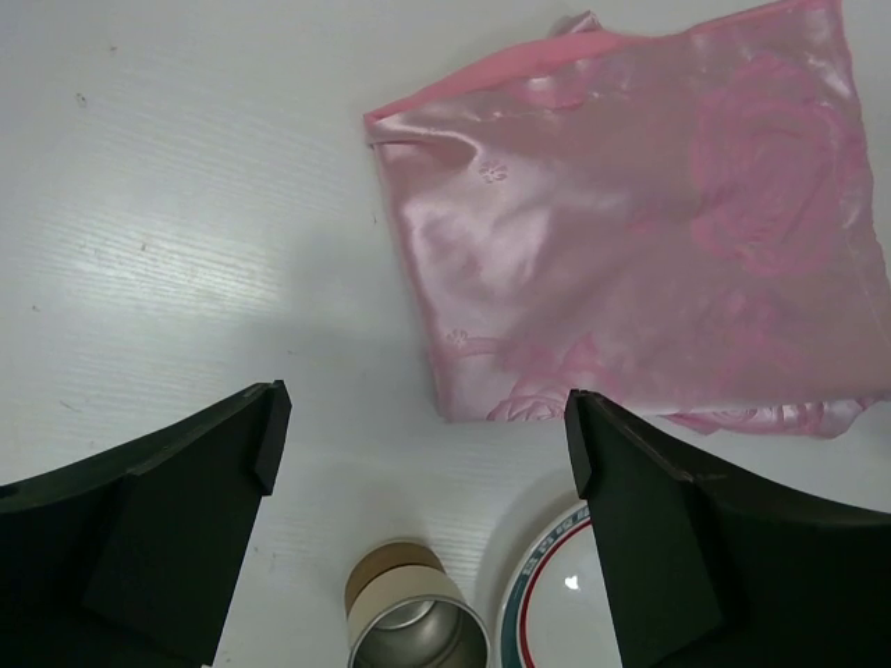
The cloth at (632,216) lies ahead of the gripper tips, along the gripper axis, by 22cm.
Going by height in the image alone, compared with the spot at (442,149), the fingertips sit lower.
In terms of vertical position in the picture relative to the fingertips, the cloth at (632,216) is further up.
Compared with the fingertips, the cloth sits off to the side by 13cm to the right.
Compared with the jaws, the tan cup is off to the left.
